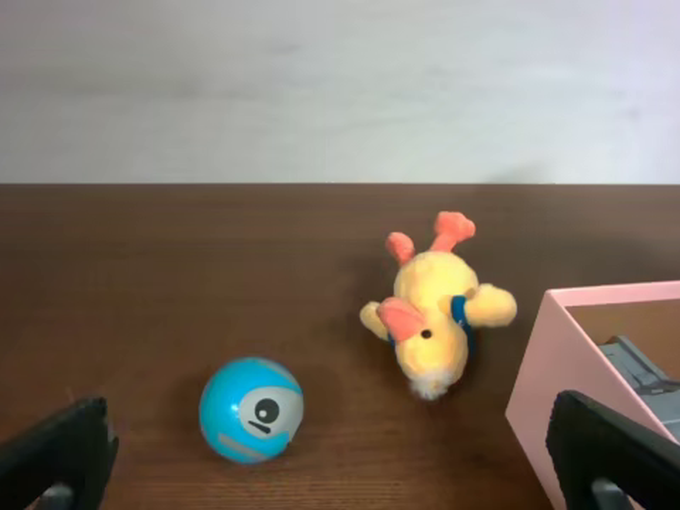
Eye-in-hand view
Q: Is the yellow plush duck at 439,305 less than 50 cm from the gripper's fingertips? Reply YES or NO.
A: YES
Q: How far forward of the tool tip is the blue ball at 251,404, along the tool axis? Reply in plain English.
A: Along the gripper's pointing direction, the blue ball at 251,404 lies ahead of the fingertips by 11.1 cm.
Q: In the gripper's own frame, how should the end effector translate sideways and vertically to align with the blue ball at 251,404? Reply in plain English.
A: The alignment correction needed for the blue ball at 251,404 in the tool frame is 4.4 cm to the left and 10.3 cm down.
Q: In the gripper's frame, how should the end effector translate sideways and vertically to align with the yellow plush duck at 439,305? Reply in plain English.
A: To line the gripper up with the yellow plush duck at 439,305 in its own frame, it should move 7.4 cm to the right and 10.3 cm down.
